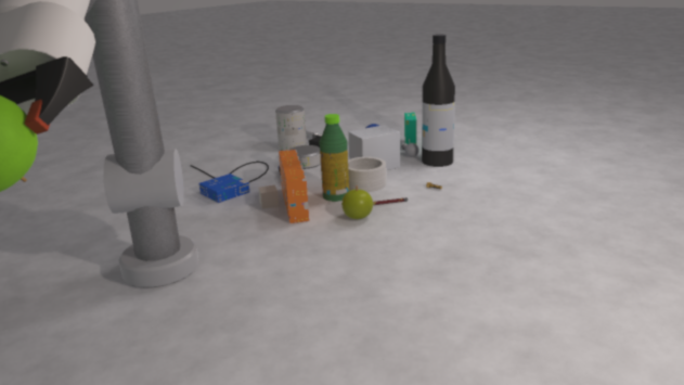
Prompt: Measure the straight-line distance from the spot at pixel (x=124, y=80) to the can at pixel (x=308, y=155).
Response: ~61.3 centimeters.

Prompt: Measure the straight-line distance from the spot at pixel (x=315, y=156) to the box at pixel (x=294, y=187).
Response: ~31.0 centimeters.

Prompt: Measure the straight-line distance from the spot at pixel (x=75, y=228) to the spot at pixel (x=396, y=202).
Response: ~62.4 centimeters.

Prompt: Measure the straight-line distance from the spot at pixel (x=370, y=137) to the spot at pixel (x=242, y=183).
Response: ~30.1 centimeters.

